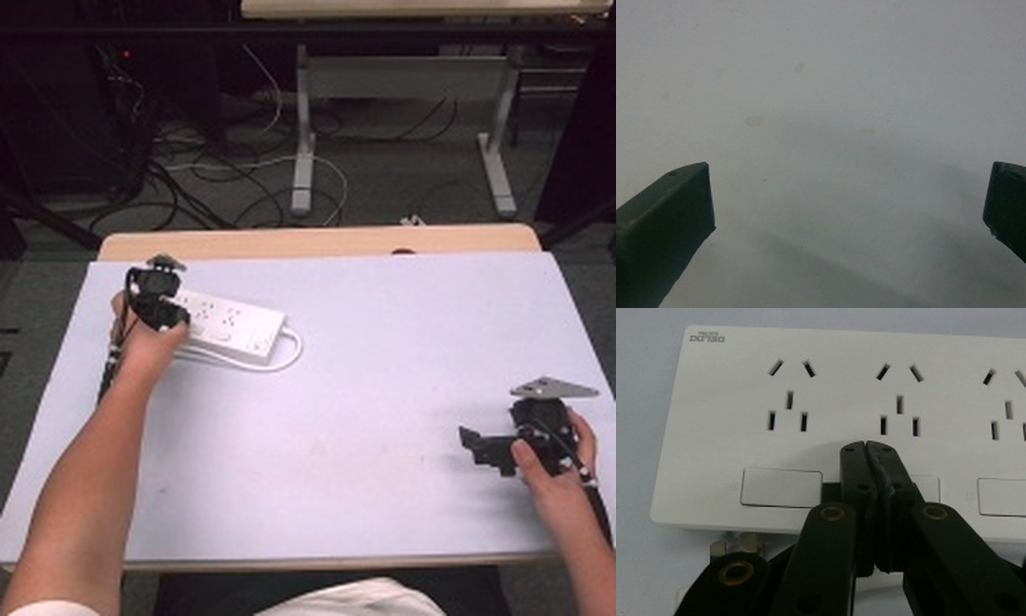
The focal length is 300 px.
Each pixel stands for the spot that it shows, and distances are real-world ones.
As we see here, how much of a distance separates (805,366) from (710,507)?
67mm

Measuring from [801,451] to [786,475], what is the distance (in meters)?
0.01

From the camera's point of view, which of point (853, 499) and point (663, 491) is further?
point (663, 491)

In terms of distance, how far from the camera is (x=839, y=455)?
4.51 inches

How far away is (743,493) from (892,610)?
77 millimetres

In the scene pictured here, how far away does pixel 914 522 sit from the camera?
0.229 feet

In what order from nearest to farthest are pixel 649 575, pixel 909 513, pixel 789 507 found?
pixel 909 513, pixel 789 507, pixel 649 575

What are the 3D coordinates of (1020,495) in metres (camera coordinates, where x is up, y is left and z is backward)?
(-0.012, -0.074, -0.105)

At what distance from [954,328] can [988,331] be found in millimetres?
18

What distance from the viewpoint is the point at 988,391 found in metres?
0.12

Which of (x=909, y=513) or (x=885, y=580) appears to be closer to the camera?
(x=909, y=513)

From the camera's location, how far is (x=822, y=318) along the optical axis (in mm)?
159

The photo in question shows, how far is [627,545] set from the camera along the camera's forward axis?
0.14 m

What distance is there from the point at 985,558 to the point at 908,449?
0.06 m

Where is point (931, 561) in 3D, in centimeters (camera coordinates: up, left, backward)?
(-2.1, -2.3, -6.2)

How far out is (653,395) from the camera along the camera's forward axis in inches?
6.06

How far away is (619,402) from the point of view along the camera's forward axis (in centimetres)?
15.4

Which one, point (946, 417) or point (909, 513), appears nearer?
point (909, 513)

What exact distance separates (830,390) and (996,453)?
6.9 cm

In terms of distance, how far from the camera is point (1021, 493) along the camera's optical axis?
0.10 metres

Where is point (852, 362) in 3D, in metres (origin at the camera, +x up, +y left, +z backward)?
(0.041, -0.013, -0.124)

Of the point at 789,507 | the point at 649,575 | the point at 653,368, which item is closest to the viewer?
the point at 789,507

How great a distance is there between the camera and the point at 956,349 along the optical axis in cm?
12.2
